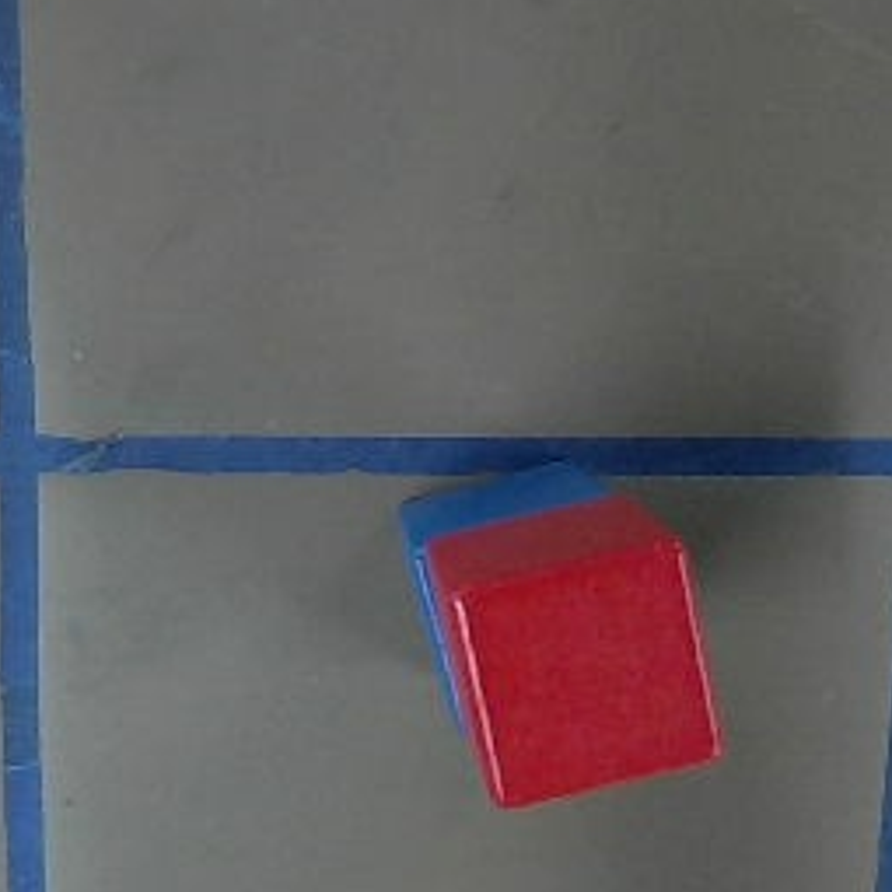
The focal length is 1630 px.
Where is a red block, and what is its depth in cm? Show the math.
Location: (575, 634)
Endpoints: (545, 511), (610, 783)
Span in the image = √((610 - 545)² + (783 - 511)²) = 280 px
Actual span ≈ 6.1 cm
Depth = focal length · actual span / span in the image = 1630 · 6.1 / 280 = 35.5 cm
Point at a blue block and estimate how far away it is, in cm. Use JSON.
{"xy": [543, 487], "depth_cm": 39.6}
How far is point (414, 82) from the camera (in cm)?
40.1
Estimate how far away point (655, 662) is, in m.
0.331
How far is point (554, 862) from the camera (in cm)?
44.5
